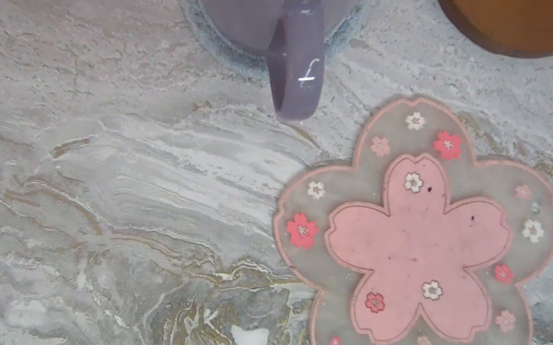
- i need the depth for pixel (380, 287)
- That's 248 millimeters.
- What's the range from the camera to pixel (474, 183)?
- Pixel (474, 183) sits about 260 millimeters away.
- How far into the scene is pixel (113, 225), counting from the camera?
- Roughly 232 millimeters.
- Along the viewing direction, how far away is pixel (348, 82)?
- Somewhere near 256 millimeters.
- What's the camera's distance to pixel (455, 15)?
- Roughly 259 millimeters from the viewpoint.
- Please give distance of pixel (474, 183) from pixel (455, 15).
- Around 87 millimeters, point to point.
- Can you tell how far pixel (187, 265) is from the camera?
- That's 236 millimeters.
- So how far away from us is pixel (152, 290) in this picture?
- Roughly 233 millimeters.
